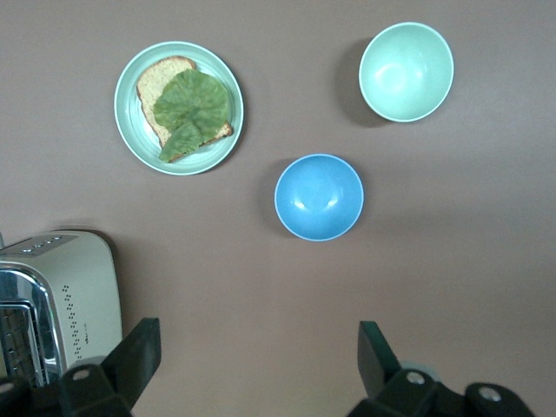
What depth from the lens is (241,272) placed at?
59.2cm

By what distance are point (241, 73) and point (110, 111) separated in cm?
22.0

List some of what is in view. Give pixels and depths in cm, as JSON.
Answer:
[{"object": "green bowl", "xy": [407, 71], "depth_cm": 51.6}, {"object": "blue bowl", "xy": [319, 197], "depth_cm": 55.3}, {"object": "plate", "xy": [130, 130], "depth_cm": 52.7}]

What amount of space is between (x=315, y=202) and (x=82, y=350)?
408 mm

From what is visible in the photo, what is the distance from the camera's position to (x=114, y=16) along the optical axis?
512 millimetres

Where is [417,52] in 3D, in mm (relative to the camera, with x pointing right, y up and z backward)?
(205, 240, -501)

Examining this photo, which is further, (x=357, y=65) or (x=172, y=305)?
(x=172, y=305)

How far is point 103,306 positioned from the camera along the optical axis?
0.531m

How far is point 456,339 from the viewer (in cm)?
61.4

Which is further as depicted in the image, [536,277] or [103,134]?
[536,277]

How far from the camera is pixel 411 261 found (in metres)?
0.587

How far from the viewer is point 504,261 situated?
586mm

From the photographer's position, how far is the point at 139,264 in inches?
23.19

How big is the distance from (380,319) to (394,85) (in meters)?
0.401

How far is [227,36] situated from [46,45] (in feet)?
0.925

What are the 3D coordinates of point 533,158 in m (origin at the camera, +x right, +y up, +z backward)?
(0.419, 0.089, -0.552)

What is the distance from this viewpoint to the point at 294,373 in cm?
62.9
